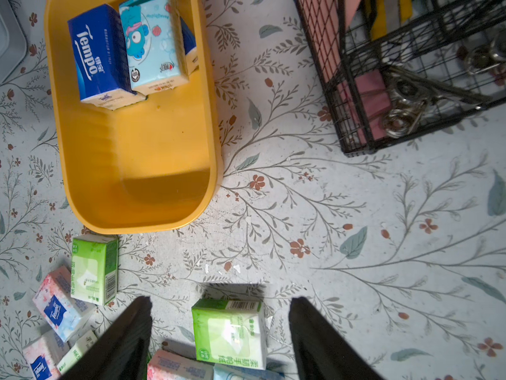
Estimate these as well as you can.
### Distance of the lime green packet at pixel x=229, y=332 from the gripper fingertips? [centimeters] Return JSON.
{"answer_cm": 14.8}

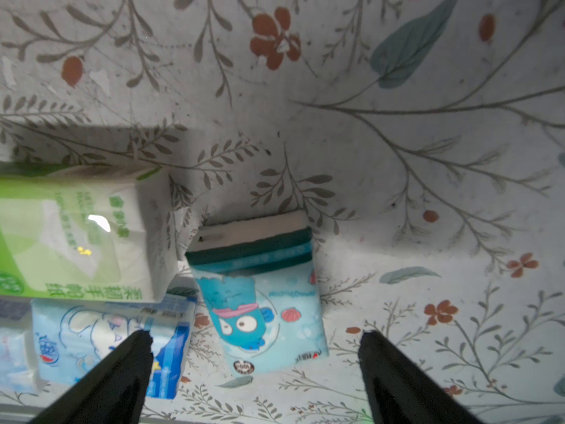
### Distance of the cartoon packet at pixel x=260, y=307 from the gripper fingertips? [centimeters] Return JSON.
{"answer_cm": 1.4}

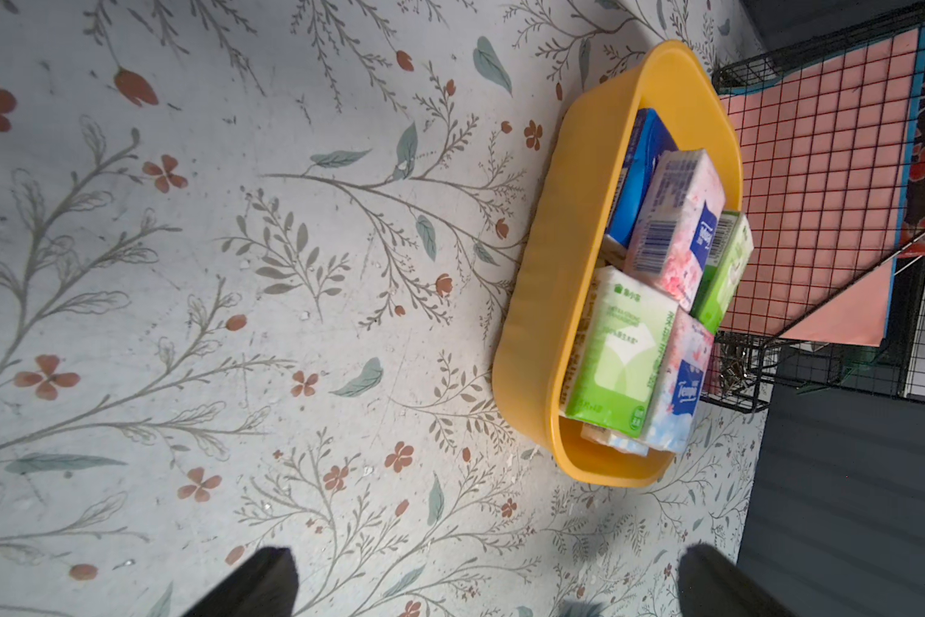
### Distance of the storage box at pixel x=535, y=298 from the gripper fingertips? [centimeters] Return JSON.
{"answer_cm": 15.8}

